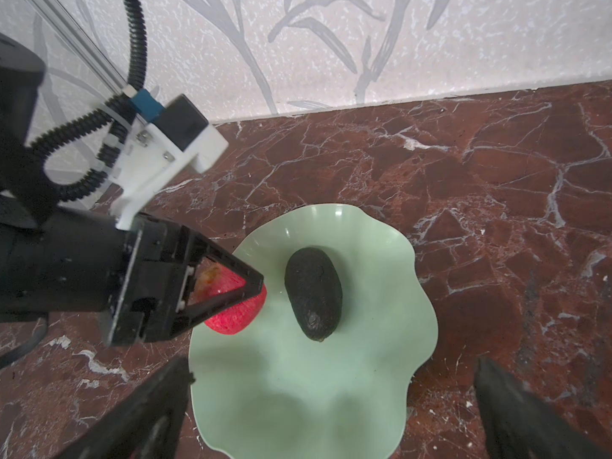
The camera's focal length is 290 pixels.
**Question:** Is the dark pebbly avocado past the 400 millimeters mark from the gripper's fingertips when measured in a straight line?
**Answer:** no

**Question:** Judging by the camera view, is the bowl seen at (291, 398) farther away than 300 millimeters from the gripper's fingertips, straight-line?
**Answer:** no

